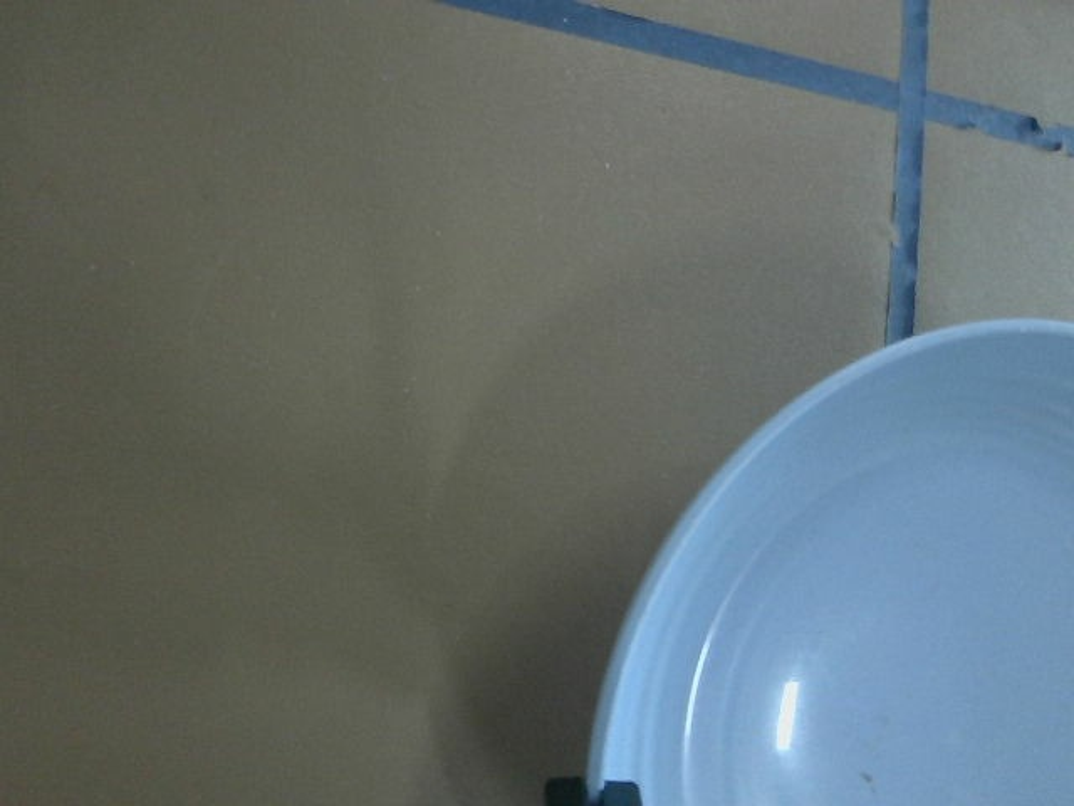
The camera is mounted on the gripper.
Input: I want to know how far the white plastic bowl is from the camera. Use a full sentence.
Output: The estimated depth of the white plastic bowl from the camera is 0.197 m.
